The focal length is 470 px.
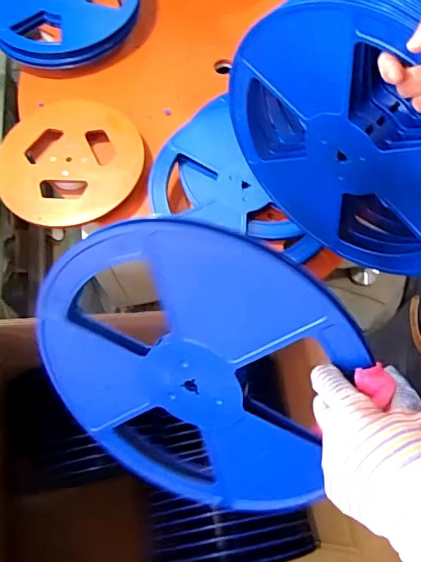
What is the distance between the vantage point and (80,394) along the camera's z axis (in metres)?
0.504

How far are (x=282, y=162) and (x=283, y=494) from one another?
379mm

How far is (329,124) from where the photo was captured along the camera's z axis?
1.594ft

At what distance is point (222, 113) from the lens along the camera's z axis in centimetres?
83.0

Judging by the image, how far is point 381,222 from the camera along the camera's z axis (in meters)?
0.639

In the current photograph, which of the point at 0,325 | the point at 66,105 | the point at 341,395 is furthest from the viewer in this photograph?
the point at 66,105

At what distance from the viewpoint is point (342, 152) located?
0.503m

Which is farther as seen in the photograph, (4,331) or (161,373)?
(4,331)

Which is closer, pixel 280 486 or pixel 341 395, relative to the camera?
pixel 341 395

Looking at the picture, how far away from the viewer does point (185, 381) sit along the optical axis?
44.1 cm

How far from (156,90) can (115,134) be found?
177 mm

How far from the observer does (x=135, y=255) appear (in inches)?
15.32

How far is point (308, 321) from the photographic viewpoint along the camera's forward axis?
1.198ft

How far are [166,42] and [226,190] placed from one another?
0.438 m

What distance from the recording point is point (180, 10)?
1.021 m

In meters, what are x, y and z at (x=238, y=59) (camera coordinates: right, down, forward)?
(0.031, -0.246, 0.509)

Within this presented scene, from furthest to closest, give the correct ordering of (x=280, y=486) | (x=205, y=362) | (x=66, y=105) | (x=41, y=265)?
(x=41, y=265), (x=66, y=105), (x=280, y=486), (x=205, y=362)

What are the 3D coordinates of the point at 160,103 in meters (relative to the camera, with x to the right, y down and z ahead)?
(-0.104, -0.368, 0.954)

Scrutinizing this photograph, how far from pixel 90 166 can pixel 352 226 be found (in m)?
0.482

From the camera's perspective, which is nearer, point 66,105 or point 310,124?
point 310,124

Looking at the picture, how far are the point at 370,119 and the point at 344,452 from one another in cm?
31.6

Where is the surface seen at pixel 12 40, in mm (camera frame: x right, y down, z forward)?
(-396, -479, 906)

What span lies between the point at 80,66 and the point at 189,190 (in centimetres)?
37.8
